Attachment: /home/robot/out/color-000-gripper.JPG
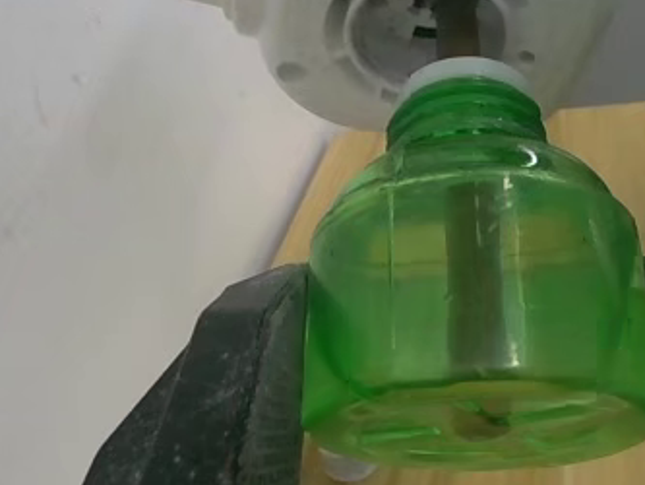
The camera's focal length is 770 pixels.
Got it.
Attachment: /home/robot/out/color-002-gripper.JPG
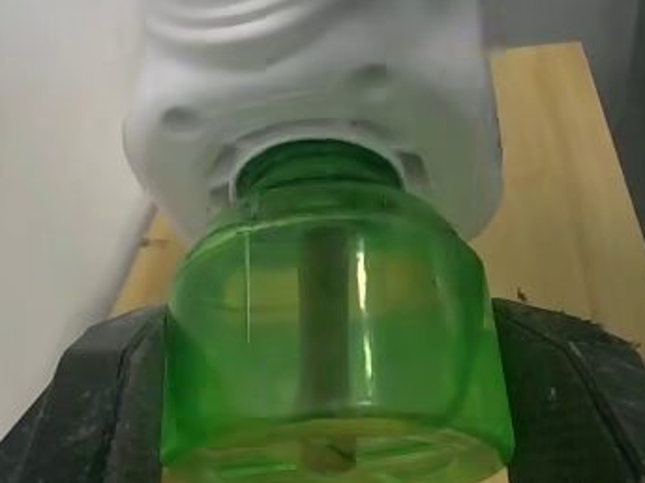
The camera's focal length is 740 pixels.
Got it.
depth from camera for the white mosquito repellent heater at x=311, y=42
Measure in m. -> 0.089 m
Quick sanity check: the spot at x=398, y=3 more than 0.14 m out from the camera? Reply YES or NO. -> NO
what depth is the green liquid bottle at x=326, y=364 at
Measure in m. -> 0.083 m
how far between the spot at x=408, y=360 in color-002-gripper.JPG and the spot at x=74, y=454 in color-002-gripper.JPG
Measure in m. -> 0.038 m
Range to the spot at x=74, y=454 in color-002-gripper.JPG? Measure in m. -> 0.062 m
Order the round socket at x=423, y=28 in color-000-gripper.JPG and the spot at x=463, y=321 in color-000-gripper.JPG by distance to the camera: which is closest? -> the spot at x=463, y=321 in color-000-gripper.JPG
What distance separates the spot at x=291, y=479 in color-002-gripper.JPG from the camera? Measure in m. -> 0.095 m
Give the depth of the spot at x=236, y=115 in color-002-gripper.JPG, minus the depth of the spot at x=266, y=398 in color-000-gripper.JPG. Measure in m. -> 0.023 m
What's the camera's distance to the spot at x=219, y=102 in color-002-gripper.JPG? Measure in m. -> 0.093 m
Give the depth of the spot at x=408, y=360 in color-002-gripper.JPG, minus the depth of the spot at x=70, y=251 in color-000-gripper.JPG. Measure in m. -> -0.262 m
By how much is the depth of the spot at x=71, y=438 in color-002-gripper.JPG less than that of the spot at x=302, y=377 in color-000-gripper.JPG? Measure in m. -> 0.026 m
